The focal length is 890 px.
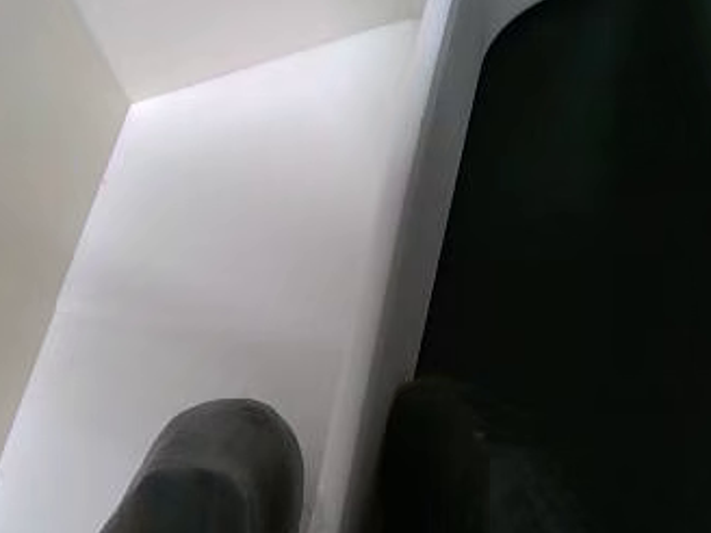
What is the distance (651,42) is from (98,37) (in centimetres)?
8.6

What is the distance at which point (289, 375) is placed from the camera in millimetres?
111

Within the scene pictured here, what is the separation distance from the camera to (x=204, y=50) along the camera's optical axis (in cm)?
14.9

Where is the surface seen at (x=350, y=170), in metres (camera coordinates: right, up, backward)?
(-0.001, 0.013, -0.127)

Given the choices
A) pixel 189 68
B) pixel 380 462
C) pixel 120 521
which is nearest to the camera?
pixel 120 521

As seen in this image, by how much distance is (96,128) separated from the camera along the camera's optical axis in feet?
0.492

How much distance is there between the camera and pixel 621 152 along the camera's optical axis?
0.127 m

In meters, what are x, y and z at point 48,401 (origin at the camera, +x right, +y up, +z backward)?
(-0.044, -0.019, -0.123)

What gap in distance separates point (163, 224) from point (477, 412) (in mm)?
69

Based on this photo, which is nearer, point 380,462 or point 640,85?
point 380,462

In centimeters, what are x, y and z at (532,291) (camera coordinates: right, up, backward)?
(2.2, -0.3, -11.7)

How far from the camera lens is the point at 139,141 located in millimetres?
155

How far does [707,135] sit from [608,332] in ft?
0.109

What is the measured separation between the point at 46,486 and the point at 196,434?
0.031 metres

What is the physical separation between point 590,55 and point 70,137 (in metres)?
0.081

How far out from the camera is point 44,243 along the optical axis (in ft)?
0.439

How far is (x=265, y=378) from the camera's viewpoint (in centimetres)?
11.2

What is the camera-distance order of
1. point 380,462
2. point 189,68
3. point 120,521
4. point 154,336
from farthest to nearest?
point 189,68 → point 154,336 → point 380,462 → point 120,521

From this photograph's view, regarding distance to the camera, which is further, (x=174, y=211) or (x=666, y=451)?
(x=174, y=211)

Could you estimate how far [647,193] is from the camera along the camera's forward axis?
0.123 meters

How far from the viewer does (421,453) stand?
0.084m

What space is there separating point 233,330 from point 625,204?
5.5 centimetres

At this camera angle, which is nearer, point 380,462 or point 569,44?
point 380,462
